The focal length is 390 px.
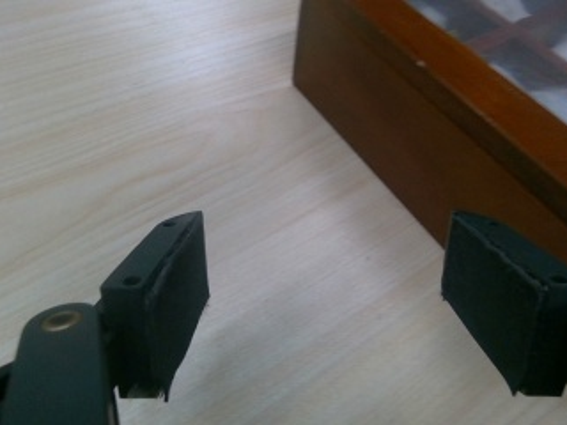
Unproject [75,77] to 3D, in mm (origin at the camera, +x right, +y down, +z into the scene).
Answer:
(-108, -70, 199)

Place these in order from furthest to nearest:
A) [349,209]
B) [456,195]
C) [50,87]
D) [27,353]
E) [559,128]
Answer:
[50,87] → [349,209] → [456,195] → [559,128] → [27,353]

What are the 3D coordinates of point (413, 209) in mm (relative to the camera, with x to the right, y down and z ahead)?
(58, -1, 170)

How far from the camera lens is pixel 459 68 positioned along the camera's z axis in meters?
0.134

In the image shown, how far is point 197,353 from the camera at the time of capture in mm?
134

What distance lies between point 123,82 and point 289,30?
10.3cm

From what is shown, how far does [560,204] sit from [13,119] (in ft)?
0.739

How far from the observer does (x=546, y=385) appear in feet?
0.227

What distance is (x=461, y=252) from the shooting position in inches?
3.55

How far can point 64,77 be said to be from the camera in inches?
7.82

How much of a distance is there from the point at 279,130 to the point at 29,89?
126 mm

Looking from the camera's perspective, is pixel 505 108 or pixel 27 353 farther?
pixel 505 108

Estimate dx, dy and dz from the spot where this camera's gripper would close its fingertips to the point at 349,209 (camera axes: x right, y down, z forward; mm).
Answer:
(18, -9, 58)

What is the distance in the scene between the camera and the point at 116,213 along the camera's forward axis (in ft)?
0.527

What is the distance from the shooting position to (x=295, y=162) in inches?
7.21

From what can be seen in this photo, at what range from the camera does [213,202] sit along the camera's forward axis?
0.168 m

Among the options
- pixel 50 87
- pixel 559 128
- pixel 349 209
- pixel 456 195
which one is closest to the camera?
pixel 559 128

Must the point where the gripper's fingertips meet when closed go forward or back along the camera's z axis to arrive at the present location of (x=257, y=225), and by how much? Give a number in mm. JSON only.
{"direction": "forward", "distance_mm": 50}

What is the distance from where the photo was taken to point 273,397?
0.422 ft

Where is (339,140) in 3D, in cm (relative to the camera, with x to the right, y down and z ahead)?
(2.8, -3.6, 19.2)

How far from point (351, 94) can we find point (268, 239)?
0.249 feet

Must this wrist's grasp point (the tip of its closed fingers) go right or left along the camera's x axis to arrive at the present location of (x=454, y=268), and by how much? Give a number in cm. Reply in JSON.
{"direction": "right", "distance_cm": 3.1}

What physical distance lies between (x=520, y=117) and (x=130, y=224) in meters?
0.149

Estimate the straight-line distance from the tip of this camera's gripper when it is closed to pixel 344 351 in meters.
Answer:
0.052

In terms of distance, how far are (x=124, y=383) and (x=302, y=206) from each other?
4.45 inches

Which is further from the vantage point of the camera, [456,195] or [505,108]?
[456,195]

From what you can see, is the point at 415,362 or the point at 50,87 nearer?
the point at 415,362
